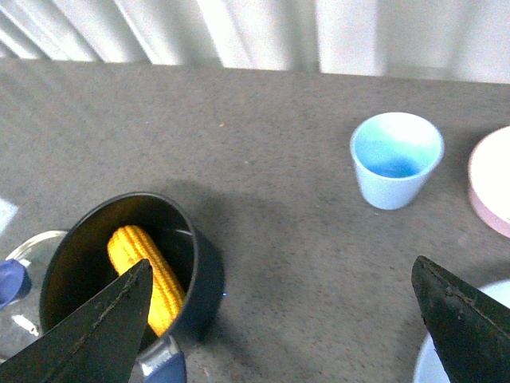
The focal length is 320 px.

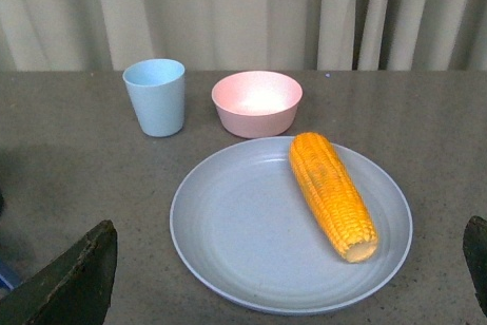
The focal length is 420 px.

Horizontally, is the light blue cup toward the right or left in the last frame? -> left
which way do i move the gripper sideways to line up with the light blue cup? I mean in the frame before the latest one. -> right
